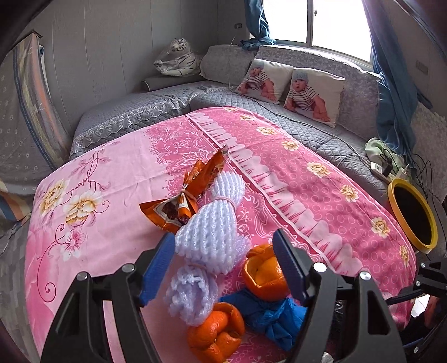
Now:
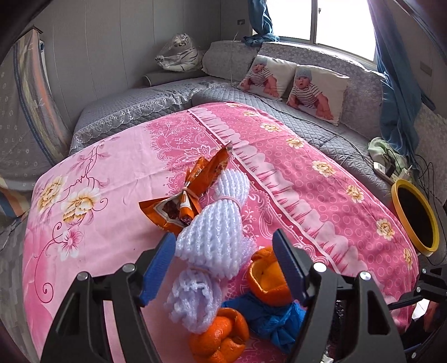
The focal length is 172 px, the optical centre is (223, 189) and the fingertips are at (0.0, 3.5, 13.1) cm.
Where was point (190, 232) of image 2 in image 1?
[187, 230]
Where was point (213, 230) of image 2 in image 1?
[209, 228]
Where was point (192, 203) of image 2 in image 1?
[189, 203]
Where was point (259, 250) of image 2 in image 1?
[254, 248]
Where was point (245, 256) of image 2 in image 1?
[240, 253]
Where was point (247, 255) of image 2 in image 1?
[242, 252]
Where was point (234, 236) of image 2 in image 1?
[229, 233]
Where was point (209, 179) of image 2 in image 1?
[205, 182]
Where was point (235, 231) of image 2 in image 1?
[229, 228]
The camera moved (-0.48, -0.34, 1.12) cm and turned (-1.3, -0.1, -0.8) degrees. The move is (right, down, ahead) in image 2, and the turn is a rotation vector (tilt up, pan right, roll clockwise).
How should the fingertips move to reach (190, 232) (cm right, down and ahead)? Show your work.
In image 1: (187, 230)
Lens distortion: small
With the camera's turn undone = (187, 230) rotated by (1.3, 0.1, 0.8) degrees = (187, 225)
Parallax in y = 225 − 232 = -7 px, too small to triangulate
Depth ≈ 14.0 cm
Right of the camera ≈ -2.8 cm
Down from the camera ≈ 3.6 cm
From the fingertips = (right, down, depth) − fingertips = (-2.8, 3.6, 14.0) − (0.0, 3.5, 13.1) = (-2.8, 0.1, 0.9) cm
Would the fingertips close on that exact spot? maybe
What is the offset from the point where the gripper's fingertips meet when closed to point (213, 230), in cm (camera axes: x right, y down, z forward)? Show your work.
In image 1: (209, 228)
Lens distortion: small
With the camera's turn undone = (209, 228) rotated by (1.3, 0.1, 0.8) degrees = (209, 224)
Parallax in y = 224 − 230 = -6 px, too small to triangulate
Depth ≈ 14.0 cm
Right of the camera = (x − centre x) × depth ÷ focal length = (213 − 223) × 14.0 ÷ 172 = -0.8 cm
Down from the camera = (y − centre y) × depth ÷ focal length = (230 − 189) × 14.0 ÷ 172 = 3.3 cm
From the fingertips = (right, down, depth) − fingertips = (-0.8, 3.3, 14.0) − (0.0, 3.5, 13.1) = (-0.8, -0.2, 0.9) cm
Would the fingertips close on that exact spot? maybe
